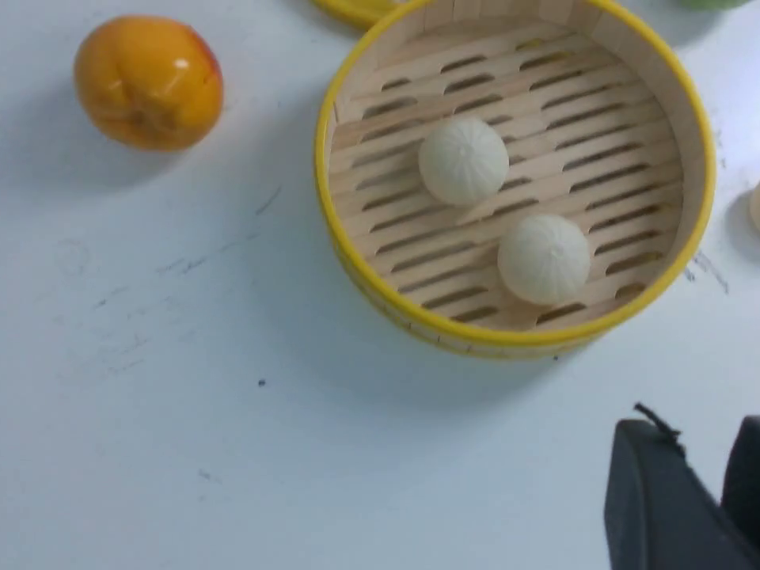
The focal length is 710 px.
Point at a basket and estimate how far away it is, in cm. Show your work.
Position in the image: (697, 151)
Endpoints: (315, 179), (716, 179)
Size in pixels = 716 - 315 = 401 px
Real size: about 21.9 cm
Depth = focal length * real size / size in pixels = 710 * 21.9 / 401 = 38.8 cm
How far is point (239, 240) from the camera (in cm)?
45.0
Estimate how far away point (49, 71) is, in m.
0.472
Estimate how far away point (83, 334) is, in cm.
43.5
